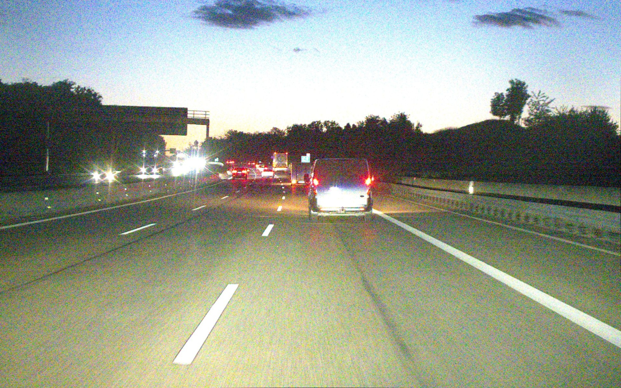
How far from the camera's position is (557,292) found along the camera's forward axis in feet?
47.3

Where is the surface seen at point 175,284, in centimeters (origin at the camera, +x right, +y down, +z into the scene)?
(-186, 131, 1549)

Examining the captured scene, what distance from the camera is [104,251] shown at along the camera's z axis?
21461mm

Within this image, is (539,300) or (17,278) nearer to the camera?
(539,300)

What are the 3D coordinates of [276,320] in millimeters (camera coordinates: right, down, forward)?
(-336, 1367, 11723)

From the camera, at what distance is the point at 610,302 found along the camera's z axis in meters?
13.3

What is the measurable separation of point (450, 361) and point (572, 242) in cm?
1581

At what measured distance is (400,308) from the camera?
12.7 metres

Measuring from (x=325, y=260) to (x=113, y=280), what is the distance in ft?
15.6

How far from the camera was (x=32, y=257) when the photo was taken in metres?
19.8

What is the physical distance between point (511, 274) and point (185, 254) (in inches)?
259

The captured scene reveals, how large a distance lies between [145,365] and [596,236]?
18384 mm

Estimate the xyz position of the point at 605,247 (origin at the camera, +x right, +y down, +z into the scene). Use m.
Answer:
(5.91, 1.14, 22.06)

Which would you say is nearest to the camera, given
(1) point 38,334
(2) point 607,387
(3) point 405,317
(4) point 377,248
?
(2) point 607,387

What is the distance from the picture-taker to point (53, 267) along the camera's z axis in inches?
702

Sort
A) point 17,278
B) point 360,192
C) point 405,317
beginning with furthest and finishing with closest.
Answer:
point 360,192
point 17,278
point 405,317

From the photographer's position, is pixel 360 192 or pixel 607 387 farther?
pixel 360 192

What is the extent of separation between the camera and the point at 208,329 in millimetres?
10971

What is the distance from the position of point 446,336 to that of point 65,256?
1091 cm

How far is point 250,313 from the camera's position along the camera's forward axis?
12.2m

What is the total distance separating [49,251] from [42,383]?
1351 centimetres

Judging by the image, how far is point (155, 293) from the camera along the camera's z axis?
1428 centimetres
